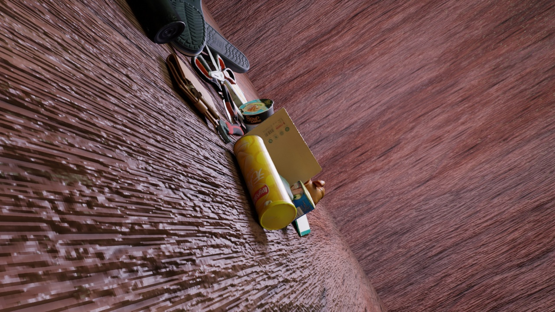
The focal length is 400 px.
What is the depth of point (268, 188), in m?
0.756
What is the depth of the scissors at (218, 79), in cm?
108.0
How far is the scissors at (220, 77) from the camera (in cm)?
102.6
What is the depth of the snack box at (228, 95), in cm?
126.6
